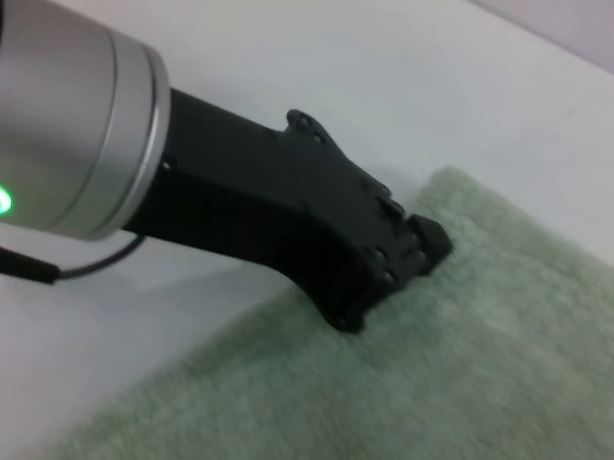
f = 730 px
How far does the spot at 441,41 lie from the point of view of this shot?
approx. 0.426 m
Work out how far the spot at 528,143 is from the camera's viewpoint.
approx. 0.360 m
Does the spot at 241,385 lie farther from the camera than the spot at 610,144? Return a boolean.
false
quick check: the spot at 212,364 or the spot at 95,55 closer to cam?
the spot at 95,55
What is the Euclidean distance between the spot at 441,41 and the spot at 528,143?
approx. 0.098 m
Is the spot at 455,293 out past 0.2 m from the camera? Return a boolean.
true
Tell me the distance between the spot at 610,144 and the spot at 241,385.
approx. 0.217 m
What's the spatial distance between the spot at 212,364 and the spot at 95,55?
approx. 0.128 m
